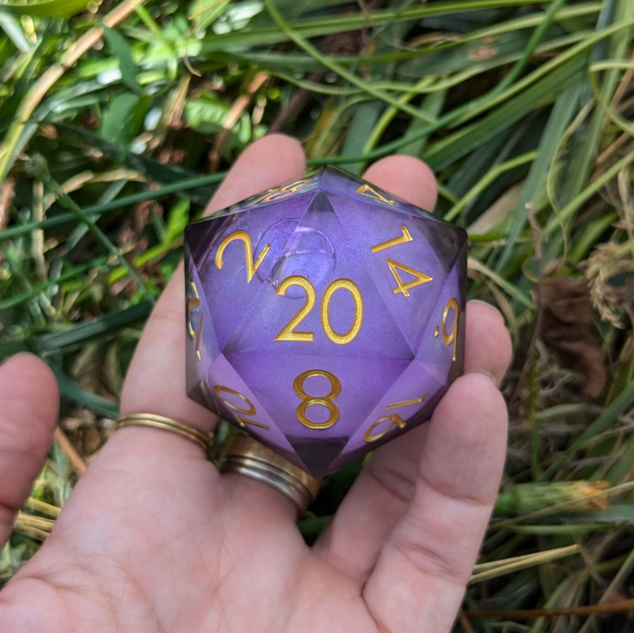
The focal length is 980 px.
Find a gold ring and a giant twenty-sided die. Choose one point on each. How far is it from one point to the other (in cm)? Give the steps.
Gold ring: pixel (269, 469), depth ≈ 18.5 cm
Giant twenty-sided die: pixel (324, 317), depth ≈ 14.9 cm
Difference in the image plane ≈ 3.1 cm
Depth difference = 18.5 − 14.9 = 3.6 cm
Distance = √(difference in the image plane² + depth difference²) = √(3.1² + 3.6²) = 4.8 cm
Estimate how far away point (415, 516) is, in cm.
17.1
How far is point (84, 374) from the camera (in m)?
0.207
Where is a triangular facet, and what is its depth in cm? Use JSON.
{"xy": [319, 298], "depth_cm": 15.0}
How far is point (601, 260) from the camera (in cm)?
18.9
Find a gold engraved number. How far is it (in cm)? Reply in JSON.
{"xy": [325, 310], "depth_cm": 15.0}
